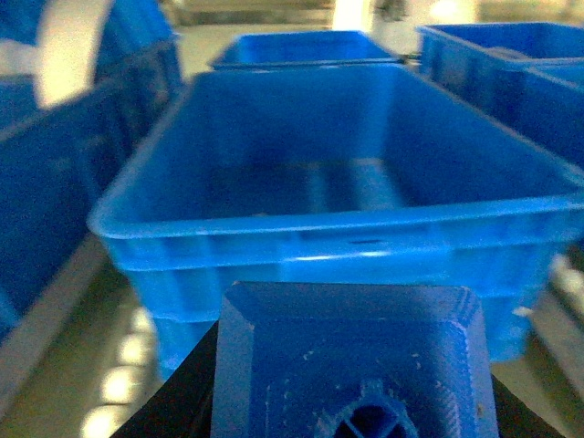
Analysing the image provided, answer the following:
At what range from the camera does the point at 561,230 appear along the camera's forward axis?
0.23 meters

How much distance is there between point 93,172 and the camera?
1.577ft

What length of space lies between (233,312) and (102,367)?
0.33 meters

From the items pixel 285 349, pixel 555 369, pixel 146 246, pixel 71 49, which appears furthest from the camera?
pixel 71 49

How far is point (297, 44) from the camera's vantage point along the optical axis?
36.01 inches

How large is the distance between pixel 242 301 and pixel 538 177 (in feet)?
0.93

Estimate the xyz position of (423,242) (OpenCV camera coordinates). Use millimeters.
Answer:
(71, 7, 213)

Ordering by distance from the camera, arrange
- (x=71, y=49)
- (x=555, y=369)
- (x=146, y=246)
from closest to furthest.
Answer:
1. (x=146, y=246)
2. (x=555, y=369)
3. (x=71, y=49)

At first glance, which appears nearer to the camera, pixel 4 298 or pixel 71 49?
pixel 4 298

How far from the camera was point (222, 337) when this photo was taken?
0.216ft

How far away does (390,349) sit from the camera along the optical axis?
6.0 cm

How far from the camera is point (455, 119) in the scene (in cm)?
39.5

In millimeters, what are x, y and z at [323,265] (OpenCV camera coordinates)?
(12, 20, 209)

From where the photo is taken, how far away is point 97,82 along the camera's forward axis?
501mm

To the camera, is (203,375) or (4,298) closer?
(203,375)

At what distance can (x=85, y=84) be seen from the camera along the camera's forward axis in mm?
475

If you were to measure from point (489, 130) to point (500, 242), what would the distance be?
6.17 inches

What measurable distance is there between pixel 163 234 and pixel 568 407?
1.028ft

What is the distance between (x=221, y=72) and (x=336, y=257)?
1.458 feet

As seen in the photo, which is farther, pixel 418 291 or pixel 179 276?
pixel 179 276

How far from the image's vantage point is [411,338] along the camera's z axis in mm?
61

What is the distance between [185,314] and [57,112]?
30.8cm

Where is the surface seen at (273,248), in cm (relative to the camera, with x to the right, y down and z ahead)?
(-1.6, 1.1, 21.2)
